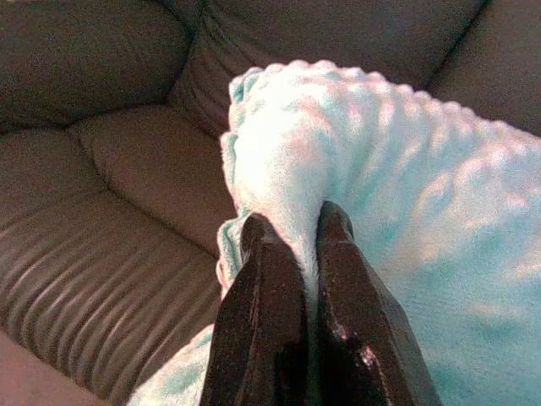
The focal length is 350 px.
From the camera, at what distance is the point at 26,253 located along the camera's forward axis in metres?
0.437

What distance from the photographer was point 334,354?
60 millimetres

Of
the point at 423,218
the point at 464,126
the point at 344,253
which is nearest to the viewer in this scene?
the point at 344,253

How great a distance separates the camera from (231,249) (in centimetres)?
10.3

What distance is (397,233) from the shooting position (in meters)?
0.119

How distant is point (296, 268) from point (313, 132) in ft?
0.168

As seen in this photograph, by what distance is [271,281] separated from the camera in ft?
0.218

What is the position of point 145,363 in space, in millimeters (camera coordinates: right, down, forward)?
(-157, 195, 411)

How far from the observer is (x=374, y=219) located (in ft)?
0.391

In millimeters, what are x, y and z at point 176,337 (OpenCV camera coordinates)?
(-124, 170, 426)

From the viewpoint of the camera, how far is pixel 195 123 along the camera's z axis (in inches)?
30.22

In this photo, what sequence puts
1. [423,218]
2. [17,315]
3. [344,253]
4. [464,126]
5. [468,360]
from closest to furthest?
[344,253]
[468,360]
[423,218]
[464,126]
[17,315]

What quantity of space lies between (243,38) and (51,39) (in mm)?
344

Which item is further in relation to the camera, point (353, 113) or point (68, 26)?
point (68, 26)

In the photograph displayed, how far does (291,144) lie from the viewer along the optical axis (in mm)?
97

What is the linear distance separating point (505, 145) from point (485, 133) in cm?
1.0

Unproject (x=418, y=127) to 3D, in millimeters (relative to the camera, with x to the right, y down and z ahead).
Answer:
(60, -32, 143)

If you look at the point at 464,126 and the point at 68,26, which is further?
the point at 68,26

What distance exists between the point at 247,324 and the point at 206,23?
0.800m

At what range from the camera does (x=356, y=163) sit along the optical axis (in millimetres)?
120

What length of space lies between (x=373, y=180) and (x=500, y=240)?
0.047m

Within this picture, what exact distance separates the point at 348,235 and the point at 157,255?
0.470 meters
